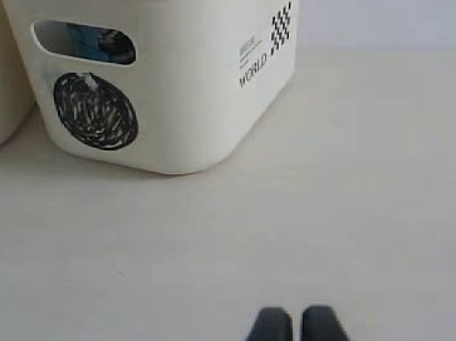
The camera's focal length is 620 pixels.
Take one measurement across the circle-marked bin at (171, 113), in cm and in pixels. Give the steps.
Real size ≈ 23.2 cm
Edge pixels: (18, 41), (295, 41)
Size in the image = 295 − 18 = 277 px
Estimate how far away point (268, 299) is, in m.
0.366
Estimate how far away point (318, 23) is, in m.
0.653
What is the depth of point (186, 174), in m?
0.470
